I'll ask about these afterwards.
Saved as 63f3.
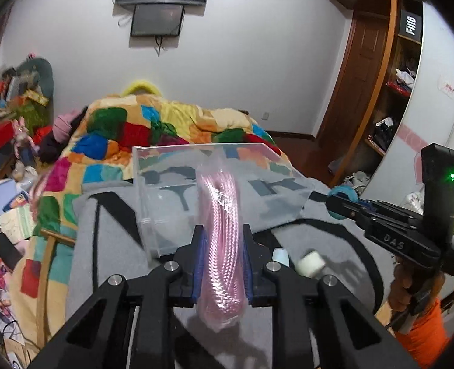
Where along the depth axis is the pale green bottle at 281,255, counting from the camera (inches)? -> 9.1
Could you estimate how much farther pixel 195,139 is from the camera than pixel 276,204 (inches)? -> 21.3
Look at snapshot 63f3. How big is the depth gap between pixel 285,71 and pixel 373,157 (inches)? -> 13.1
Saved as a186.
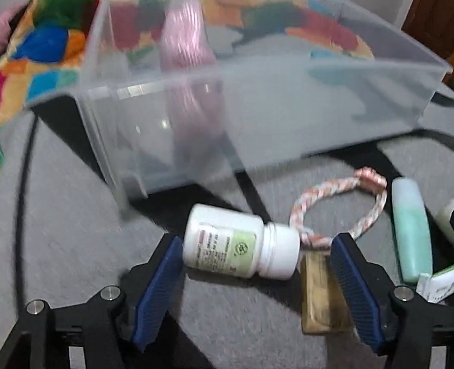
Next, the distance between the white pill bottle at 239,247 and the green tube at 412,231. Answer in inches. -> 4.1
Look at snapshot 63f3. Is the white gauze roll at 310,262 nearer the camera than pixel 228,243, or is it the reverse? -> pixel 228,243
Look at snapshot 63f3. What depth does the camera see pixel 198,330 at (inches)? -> 5.9
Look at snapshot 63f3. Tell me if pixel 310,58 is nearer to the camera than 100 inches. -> Yes.
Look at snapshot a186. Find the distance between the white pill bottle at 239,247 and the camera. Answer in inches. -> 4.4
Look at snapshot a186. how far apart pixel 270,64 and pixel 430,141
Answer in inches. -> 7.6
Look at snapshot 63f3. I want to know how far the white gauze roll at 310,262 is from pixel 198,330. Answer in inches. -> 6.1
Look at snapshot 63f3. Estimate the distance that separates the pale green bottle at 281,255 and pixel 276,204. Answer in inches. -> 2.9
